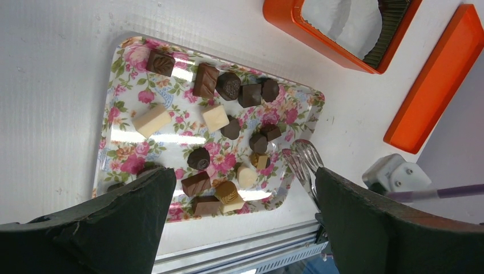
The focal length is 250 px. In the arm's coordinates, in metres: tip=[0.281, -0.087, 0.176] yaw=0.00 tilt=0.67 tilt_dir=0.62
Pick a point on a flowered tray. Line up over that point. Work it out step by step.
Flowered tray: at (140, 89)
Spot straight below the gripper: (165, 96)
Gap right in the image: about -0.024 m
Gap up in the image: about 0.011 m
Image right, in the arm's axes = (cos(yaw), sin(yaw)) = (cos(0.00), sin(0.00)) = (1.000, 0.000)
Image up, in the arm's axes = (-sin(yaw), cos(yaw)) = (0.000, 1.000)
Move = gap right * image right + gap up * image up = -0.024 * (1.000, 0.000) + 0.011 * (0.000, 1.000) = (-0.024, 0.011) m
New position = tip + move = (0.281, -0.087) + (-0.024, 0.011) = (0.257, -0.076) m
Length of the move = sqrt((-0.024)^2 + 0.011^2) = 0.026 m
Lined up to begin with (within 0.02 m)? 0.026 >= 0.02, so no
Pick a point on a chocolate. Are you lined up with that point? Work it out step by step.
Chocolate: at (207, 72)
Spot straight below the gripper: (165, 96)
Gap right in the image: about 0.045 m
Gap up in the image: about 0.021 m
Image right, in the arm's axes = (cos(yaw), sin(yaw)) = (cos(0.00), sin(0.00)) = (1.000, 0.000)
Image up, in the arm's axes = (-sin(yaw), cos(yaw)) = (0.000, 1.000)
Move = gap right * image right + gap up * image up = 0.045 * (1.000, 0.000) + 0.021 * (0.000, 1.000) = (0.045, 0.021) m
New position = tip + move = (0.281, -0.087) + (0.045, 0.021) = (0.326, -0.066) m
Length of the move = sqrt(0.045^2 + 0.021^2) = 0.050 m
Lined up (within 0.02 m)? 0.050 >= 0.02, so no
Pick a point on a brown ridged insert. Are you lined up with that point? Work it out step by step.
Brown ridged insert: at (392, 14)
Spot straight below the gripper: (165, 96)
Gap right in the image: about 0.331 m
Gap up in the image: about 0.074 m
Image right, in the arm's axes = (cos(yaw), sin(yaw)) = (cos(0.00), sin(0.00)) = (1.000, 0.000)
Image up, in the arm's axes = (-sin(yaw), cos(yaw)) = (0.000, 1.000)
Move = gap right * image right + gap up * image up = 0.331 * (1.000, 0.000) + 0.074 * (0.000, 1.000) = (0.331, 0.074) m
New position = tip + move = (0.281, -0.087) + (0.331, 0.074) = (0.612, -0.013) m
Length of the move = sqrt(0.331^2 + 0.074^2) = 0.339 m
Lined up (within 0.02 m)? 0.339 >= 0.02, so no
